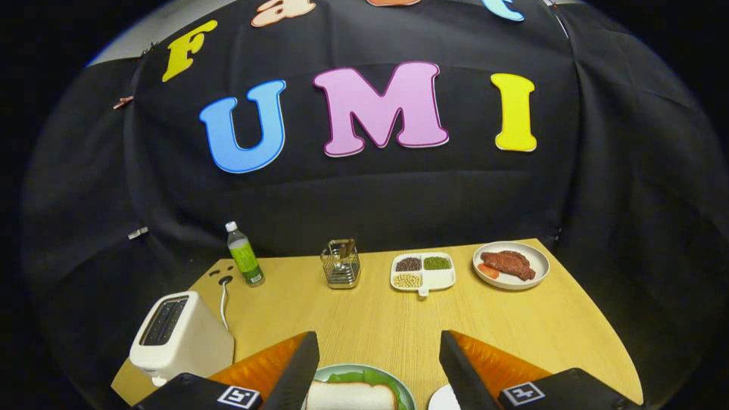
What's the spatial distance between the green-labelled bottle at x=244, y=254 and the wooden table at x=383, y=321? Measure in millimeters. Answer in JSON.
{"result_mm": 430}
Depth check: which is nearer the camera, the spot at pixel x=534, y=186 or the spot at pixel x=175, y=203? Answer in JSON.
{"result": "spot at pixel x=534, y=186"}
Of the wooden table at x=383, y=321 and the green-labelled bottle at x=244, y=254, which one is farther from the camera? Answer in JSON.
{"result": "green-labelled bottle"}
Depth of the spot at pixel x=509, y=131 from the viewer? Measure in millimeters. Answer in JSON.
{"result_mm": 628}
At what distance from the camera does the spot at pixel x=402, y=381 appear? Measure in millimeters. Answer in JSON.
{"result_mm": 295}
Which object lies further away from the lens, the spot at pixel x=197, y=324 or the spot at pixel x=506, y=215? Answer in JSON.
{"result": "spot at pixel x=506, y=215"}
